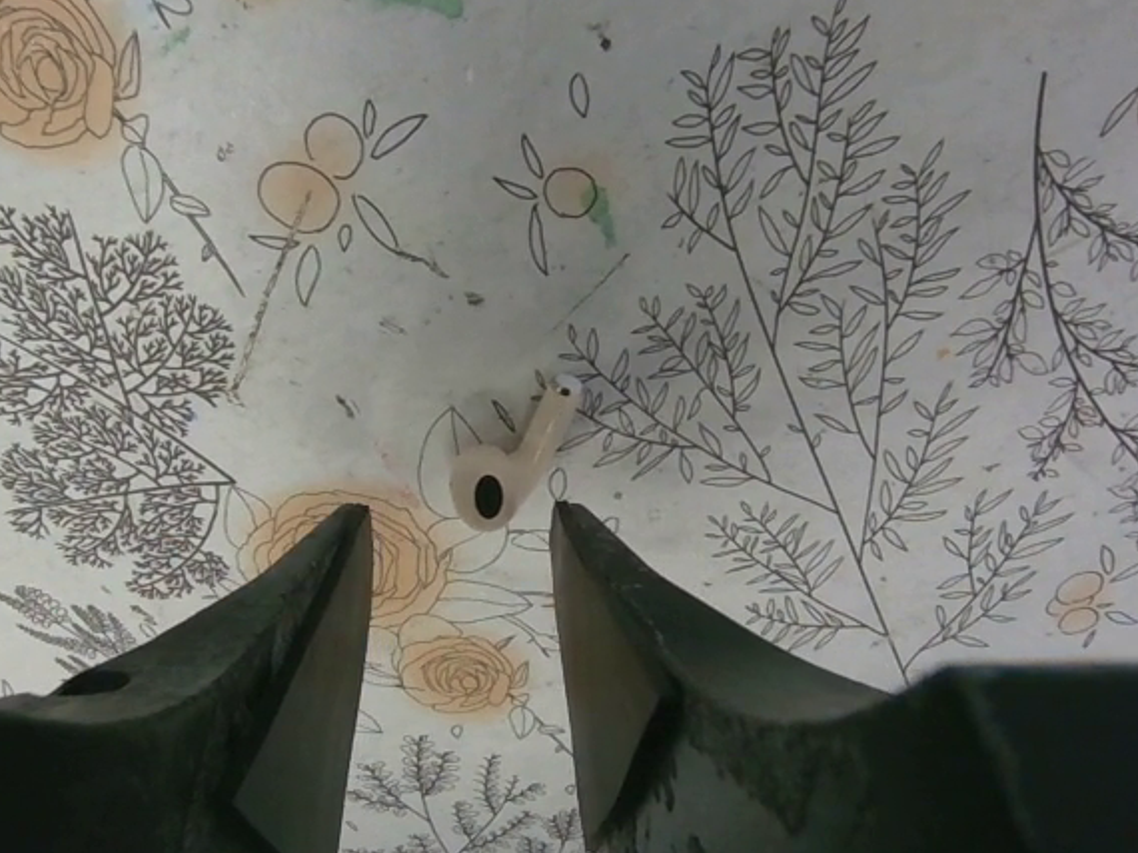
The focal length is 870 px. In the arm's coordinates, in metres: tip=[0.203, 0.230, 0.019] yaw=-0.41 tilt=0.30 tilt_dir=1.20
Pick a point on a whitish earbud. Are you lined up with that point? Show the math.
Whitish earbud: at (492, 468)
Where the gripper would land: (462, 468)
Offset right in the image ~ 0.006 m
Offset up in the image ~ 0.001 m
Image right, in the arm's axes = (cos(yaw), sin(yaw)) = (cos(-0.41), sin(-0.41)) = (0.917, -0.399)
Image up, in the arm's axes = (-sin(yaw), cos(yaw)) = (0.399, 0.917)
Move = offset right * image right + offset up * image up = 0.006 * (0.917, -0.399) + 0.001 * (0.399, 0.917) = (0.006, -0.001) m
Goal = tip + move = (0.203, 0.230) + (0.006, -0.001) = (0.209, 0.229) m
Length of the move = sqrt(0.006**2 + (-0.001)**2) = 0.006 m
Lined up (within 0.02 m)? 0.006 < 0.02, so yes
